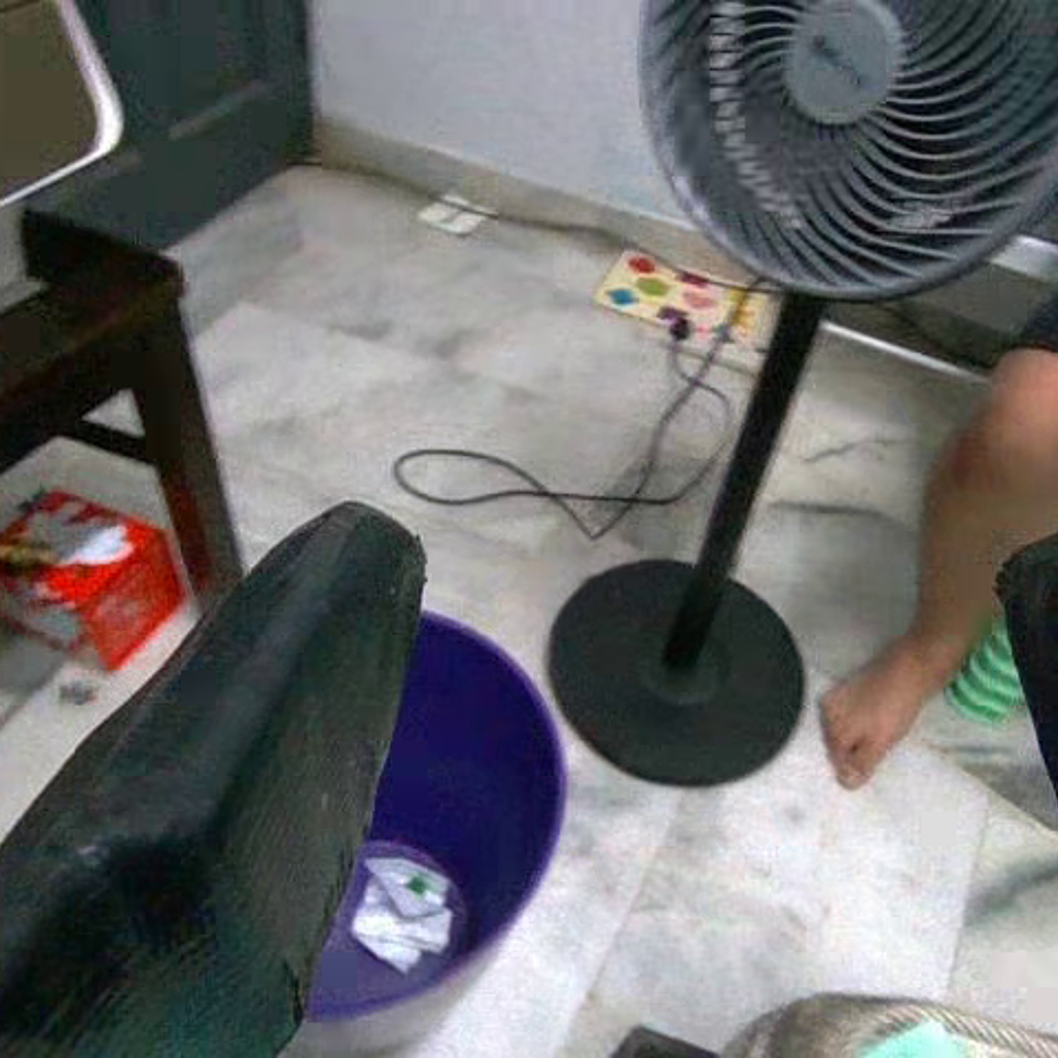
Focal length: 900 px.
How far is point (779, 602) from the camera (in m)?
1.114
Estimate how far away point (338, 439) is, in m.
1.167
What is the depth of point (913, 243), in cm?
49.6
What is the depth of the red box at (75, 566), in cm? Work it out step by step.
Real size ≈ 15.9 cm
Edges: (23, 514), (144, 636)
Size in the image = sqrt((144 - 23)^2 + (636 - 514)^2) = 172 px
Distance = focal length * real size / size in the image = 900 * 15.9 / 172 = 83.2 cm
